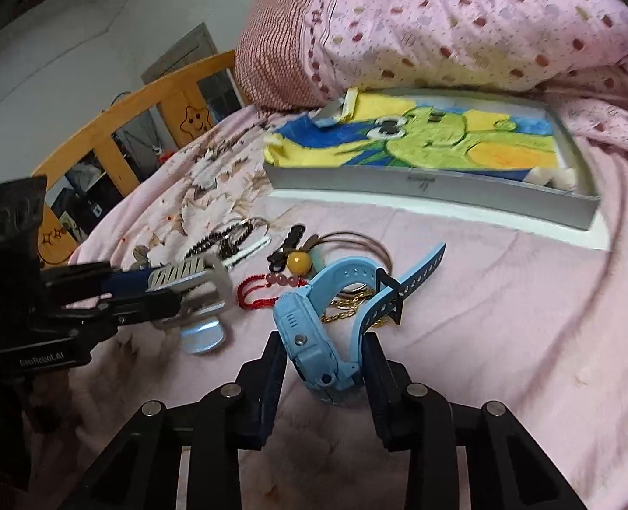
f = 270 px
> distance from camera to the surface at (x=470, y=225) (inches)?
7.3 inches
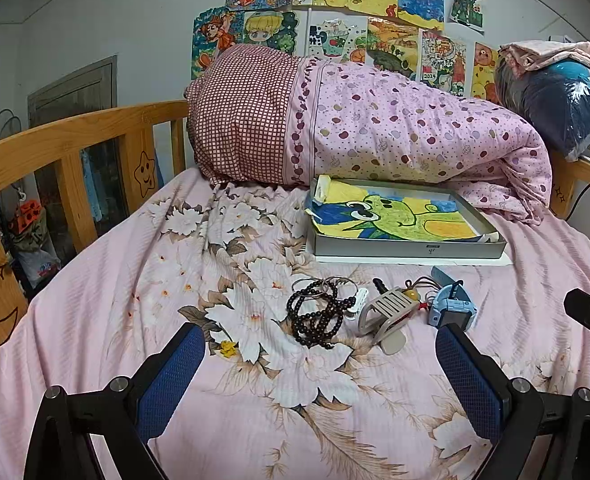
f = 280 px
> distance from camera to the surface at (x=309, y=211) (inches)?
16.2 inches
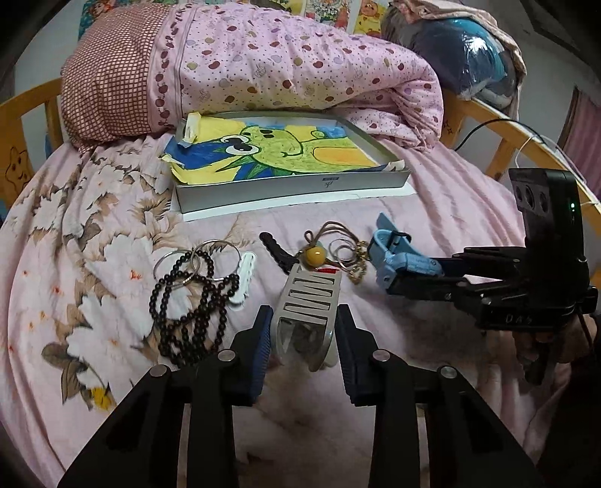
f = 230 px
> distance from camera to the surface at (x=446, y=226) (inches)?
11.3 inches
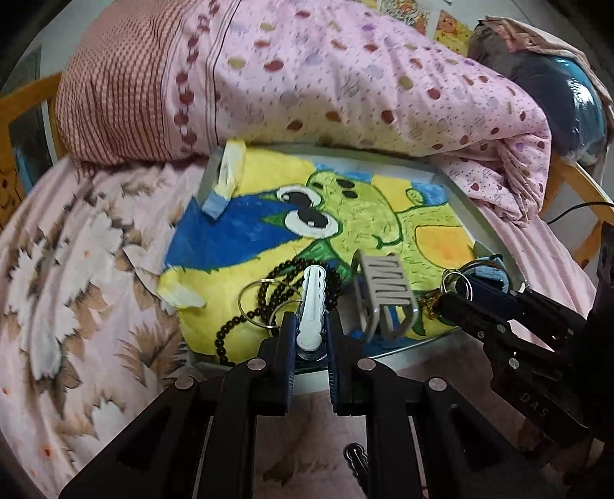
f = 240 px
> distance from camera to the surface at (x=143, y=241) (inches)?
7.1 inches
